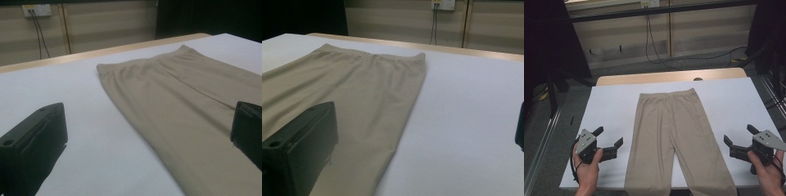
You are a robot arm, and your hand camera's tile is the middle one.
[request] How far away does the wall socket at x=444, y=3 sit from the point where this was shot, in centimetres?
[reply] 137.5 centimetres.
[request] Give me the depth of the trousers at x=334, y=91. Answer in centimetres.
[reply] Roughly 31.3 centimetres from the viewpoint.
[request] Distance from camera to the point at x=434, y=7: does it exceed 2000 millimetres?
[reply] no
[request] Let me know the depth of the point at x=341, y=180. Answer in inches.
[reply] Maybe 7.1 inches.
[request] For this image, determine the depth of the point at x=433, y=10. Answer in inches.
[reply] Its depth is about 56.1 inches.
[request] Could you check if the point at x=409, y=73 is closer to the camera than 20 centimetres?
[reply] no
